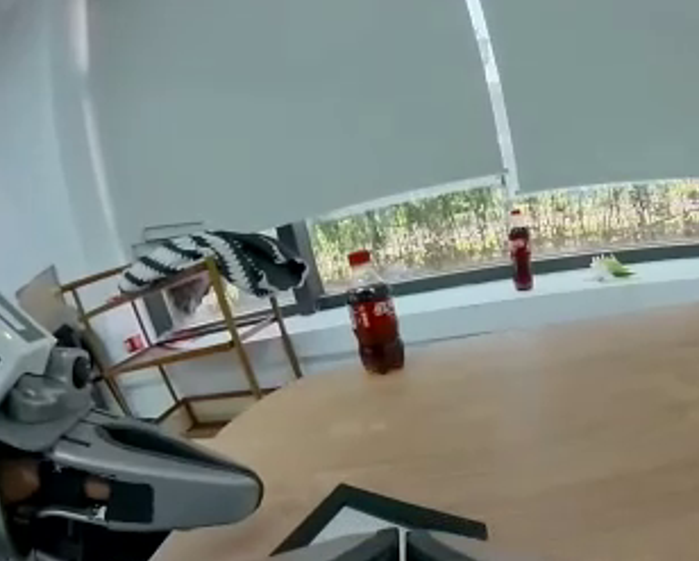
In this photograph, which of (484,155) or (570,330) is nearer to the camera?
(570,330)

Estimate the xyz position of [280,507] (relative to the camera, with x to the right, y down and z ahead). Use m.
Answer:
(-0.063, 0.184, 0.243)

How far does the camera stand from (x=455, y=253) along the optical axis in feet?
4.46

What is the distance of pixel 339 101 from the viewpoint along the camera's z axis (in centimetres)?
123.0

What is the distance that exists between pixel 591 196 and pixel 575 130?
0.947ft

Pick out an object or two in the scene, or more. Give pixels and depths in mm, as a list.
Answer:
- smaller bottle [525,255]: 989 mm

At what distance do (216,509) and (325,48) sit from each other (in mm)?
1443

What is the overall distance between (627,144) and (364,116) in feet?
2.99

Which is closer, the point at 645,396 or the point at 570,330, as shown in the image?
the point at 645,396

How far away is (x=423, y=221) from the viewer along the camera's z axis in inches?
53.99

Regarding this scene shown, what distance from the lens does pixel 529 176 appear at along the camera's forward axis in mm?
1068

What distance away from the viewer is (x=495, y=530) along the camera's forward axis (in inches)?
6.50

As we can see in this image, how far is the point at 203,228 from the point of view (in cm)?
107.6

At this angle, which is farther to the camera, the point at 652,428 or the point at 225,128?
the point at 225,128

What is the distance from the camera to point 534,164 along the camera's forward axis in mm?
1057

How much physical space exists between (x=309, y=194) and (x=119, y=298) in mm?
773

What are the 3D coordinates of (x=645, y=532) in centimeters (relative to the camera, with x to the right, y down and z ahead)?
(17.4, 14.2, 12.0)

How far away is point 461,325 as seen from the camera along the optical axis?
3.368 feet
